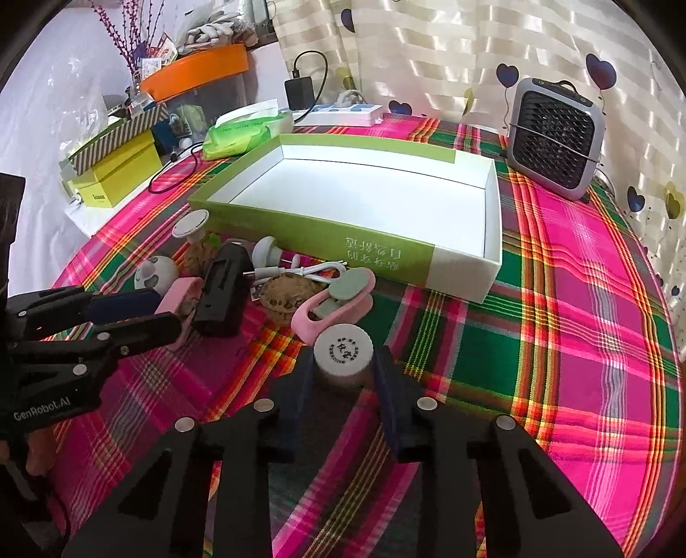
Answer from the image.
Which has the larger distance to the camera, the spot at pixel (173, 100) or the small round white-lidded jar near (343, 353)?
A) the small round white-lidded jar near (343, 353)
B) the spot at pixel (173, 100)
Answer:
B
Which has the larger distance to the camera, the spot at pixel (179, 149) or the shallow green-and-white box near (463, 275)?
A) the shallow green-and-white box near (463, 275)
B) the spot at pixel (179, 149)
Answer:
B
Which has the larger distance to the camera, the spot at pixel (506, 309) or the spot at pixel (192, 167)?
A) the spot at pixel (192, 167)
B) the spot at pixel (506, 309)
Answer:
A
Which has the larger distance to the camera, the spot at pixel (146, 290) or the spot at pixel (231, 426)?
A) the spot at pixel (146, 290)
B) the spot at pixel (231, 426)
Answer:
A
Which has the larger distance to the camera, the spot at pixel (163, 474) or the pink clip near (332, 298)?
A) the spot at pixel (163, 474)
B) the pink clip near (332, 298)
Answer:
B
